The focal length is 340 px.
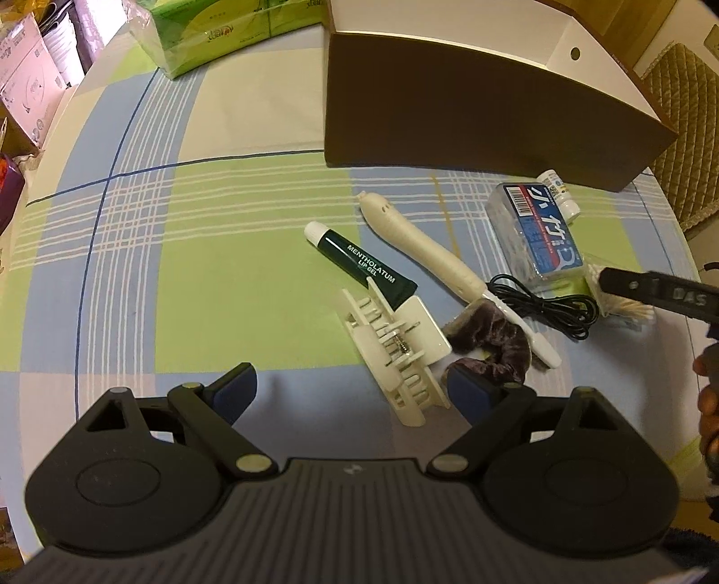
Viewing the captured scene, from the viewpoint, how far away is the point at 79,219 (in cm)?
21.7

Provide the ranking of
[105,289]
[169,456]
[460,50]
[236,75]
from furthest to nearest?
[236,75] > [105,289] > [460,50] > [169,456]

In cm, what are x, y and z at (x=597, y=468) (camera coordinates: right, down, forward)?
(5.1, 3.8, 4.8)

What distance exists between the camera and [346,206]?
0.242m

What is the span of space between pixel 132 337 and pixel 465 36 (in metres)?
0.499

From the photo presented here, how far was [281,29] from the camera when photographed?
0.314 m

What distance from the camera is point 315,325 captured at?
208 millimetres

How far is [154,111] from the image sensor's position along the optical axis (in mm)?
264

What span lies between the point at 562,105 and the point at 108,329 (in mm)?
365

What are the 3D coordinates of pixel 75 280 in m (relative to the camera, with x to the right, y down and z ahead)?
(-0.221, -0.005, 0.199)

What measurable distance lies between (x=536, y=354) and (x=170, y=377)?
23.6 cm

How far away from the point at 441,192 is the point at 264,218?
139 millimetres

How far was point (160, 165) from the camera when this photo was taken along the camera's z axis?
24.2 centimetres

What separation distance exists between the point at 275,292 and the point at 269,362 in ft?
0.151

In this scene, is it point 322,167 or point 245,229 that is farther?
point 322,167

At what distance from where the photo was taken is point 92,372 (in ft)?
0.581

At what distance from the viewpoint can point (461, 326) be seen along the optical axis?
0.184 m

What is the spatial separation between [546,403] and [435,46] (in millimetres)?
184

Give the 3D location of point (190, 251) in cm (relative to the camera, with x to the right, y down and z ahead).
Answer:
(-11.5, -2.5, 21.8)

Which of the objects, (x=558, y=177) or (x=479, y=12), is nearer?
(x=558, y=177)

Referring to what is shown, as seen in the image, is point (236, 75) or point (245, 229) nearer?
point (245, 229)

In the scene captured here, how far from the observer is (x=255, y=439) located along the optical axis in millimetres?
178

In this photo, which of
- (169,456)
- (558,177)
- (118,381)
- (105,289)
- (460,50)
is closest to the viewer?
(169,456)
